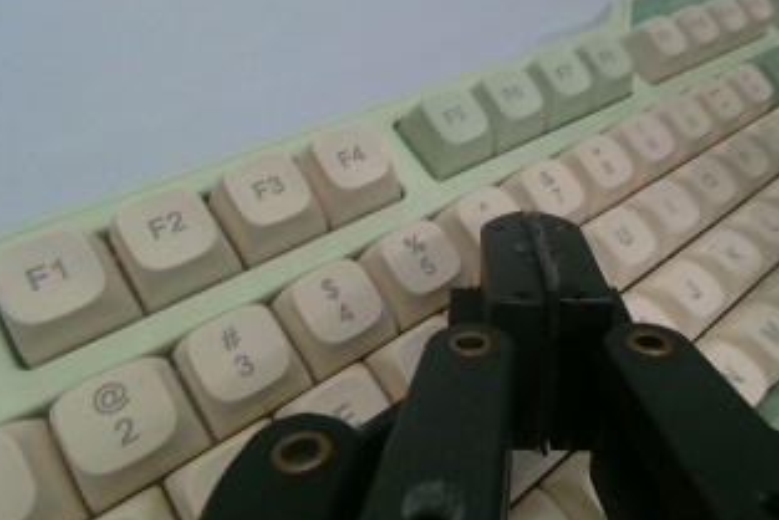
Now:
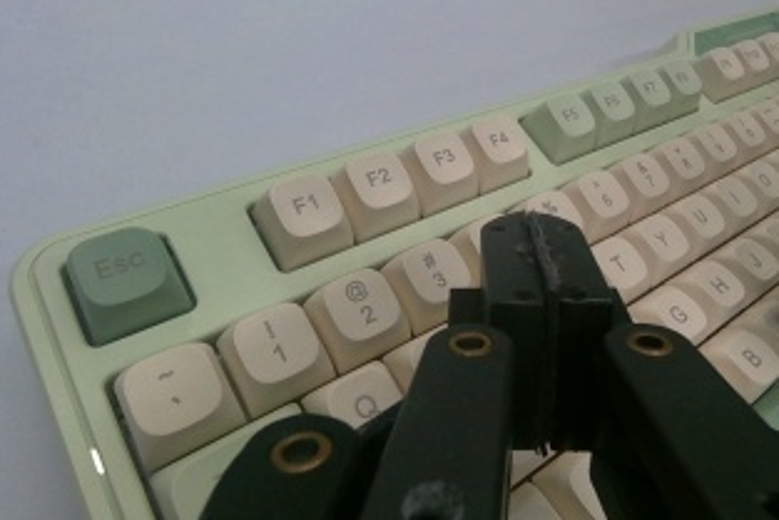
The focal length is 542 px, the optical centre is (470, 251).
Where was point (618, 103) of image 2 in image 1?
[521, 95]
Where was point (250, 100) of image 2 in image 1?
[76, 113]
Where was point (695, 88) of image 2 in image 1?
[624, 69]
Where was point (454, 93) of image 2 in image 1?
[344, 88]
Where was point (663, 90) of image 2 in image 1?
[581, 75]
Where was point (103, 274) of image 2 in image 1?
out of view
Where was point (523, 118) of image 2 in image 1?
[400, 121]
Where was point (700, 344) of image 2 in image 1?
hidden
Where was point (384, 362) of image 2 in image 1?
[162, 489]
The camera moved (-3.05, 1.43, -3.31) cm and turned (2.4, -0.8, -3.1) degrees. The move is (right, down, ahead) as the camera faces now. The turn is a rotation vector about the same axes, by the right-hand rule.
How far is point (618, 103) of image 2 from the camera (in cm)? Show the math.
Same point in image 1: (521, 95)
Lens distortion: small
Corrected for the turn = (521, 95) rotated by (-2.4, 0.8, 3.1) degrees = (536, 122)
Parallax in x = 536 - 618 = -82 px
Pixels from centre = 536 - 470 = 66 px
Depth = (focal length · move right - pixels from centre · move ahead) / parallax = (542 · (-3.05) - 66 · (-3.31)) / (-82) = (-1653.1 - (-218.46)) / (-82) = -1434.64 / (-82) = 17.5 cm
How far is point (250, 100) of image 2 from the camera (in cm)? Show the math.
Same point in image 1: (76, 113)
Lens distortion: small
Corrected for the turn = (76, 113) rotated by (-2.4, 0.8, 3.1) degrees = (99, 118)
Parallax in x = 99 - 250 = -151 px
Pixels from centre = 99 - 470 = -371 px
Depth = (focal length · move right - pixels from centre · move ahead) / parallax = (542 · (-3.05) - (-371) · (-3.31)) / (-151) = (-1653.1 - 1228.01) / (-151) = -2881.11 / (-151) = 19.1 cm
